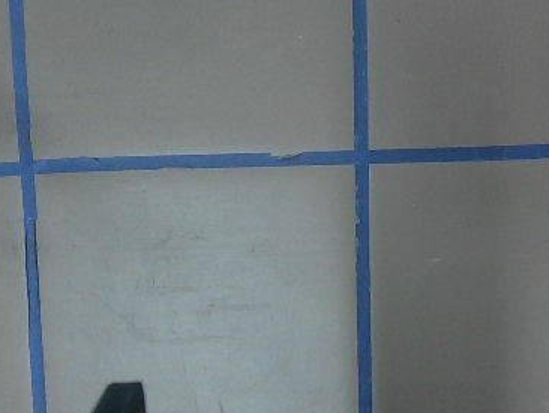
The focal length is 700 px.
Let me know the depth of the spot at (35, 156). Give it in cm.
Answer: about 51.0 cm
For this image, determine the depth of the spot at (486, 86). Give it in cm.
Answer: about 47.8 cm
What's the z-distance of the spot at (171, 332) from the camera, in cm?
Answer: about 50.9 cm
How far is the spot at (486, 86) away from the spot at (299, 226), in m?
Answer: about 0.161 m
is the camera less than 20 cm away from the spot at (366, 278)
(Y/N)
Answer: N
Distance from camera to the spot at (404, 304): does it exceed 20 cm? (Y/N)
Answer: Y
